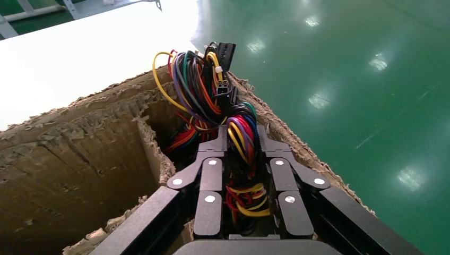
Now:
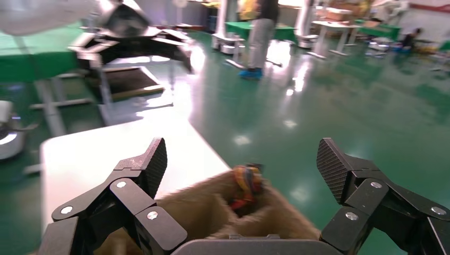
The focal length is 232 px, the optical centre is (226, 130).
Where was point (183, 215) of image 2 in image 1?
[75, 166]
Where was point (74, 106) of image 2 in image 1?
[46, 16]
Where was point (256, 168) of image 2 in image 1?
[219, 53]
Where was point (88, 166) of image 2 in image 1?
[22, 84]
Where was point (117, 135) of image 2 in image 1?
[62, 39]
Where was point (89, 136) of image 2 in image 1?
[24, 43]
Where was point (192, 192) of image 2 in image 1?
[68, 120]
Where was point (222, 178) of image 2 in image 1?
[144, 82]
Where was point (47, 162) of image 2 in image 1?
out of view
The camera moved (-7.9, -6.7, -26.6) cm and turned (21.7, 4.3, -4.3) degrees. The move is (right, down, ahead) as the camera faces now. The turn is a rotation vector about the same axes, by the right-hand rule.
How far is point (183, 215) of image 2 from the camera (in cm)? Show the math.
Match in image 1: (75, 166)
Lens distortion: small
With the camera's turn undone = (75, 166) rotated by (-21.7, -4.3, 4.3) degrees = (18, 257)
Parallax in x = 18 - 183 = -165 px
Pixels from centre = 18 - 226 = -208 px
Depth = (focal length * move right - pixels from centre * move ahead) / parallax = (232 * (-7.9) - (-208) * (-26.6)) / (-165) = (-1832.8 - 5532.8) / (-165) = -7365.6 / (-165) = 44.6 cm
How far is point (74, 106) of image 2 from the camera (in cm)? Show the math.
Match in image 1: (46, 16)
Lens distortion: small
With the camera's turn undone = (46, 16) rotated by (-21.7, -4.3, 4.3) degrees = (45, 96)
Parallax in x = 45 - 74 = -29 px
Pixels from centre = 45 - 226 = -181 px
Depth = (focal length * move right - pixels from centre * move ahead) / parallax = (232 * (-7.9) - (-181) * (-26.6)) / (-29) = (-1832.8 - 4814.6) / (-29) = -6647.4 / (-29) = 229.2 cm
